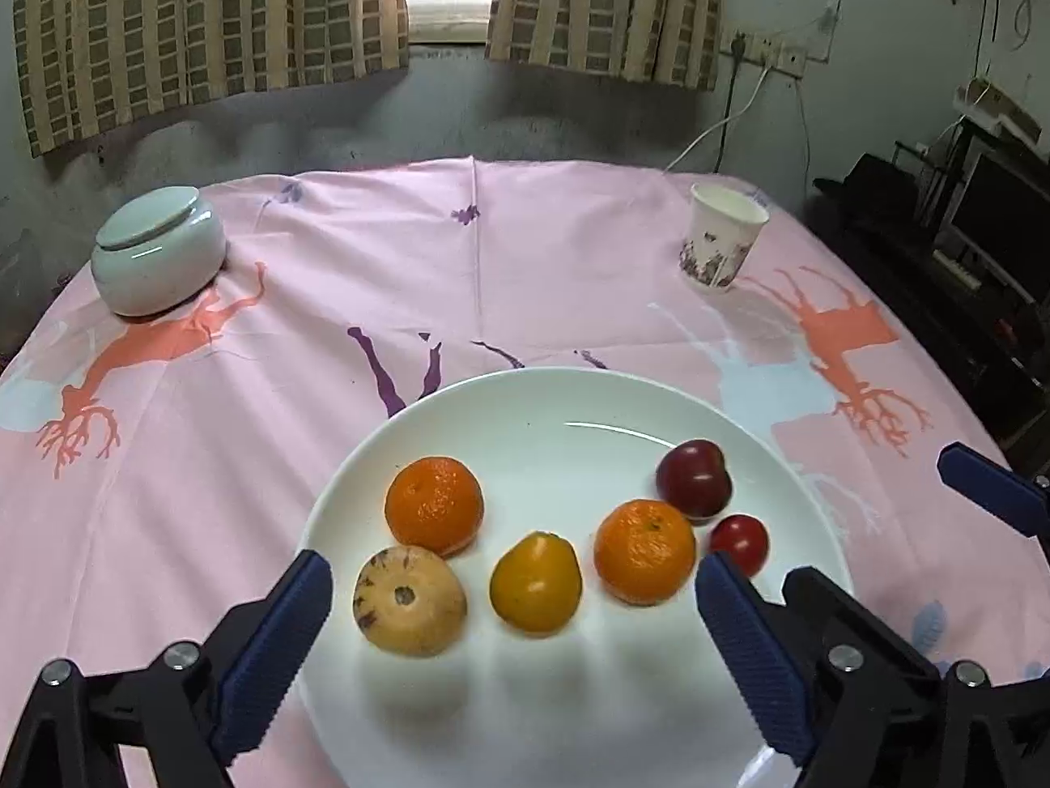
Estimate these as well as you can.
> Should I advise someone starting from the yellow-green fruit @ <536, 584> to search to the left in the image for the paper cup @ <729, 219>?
No.
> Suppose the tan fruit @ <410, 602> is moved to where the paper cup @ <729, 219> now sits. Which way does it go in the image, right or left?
Right.
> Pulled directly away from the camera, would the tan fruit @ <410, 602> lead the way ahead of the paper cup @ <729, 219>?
No.
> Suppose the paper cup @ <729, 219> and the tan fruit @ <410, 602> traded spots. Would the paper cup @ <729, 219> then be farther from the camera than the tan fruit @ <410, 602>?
No.
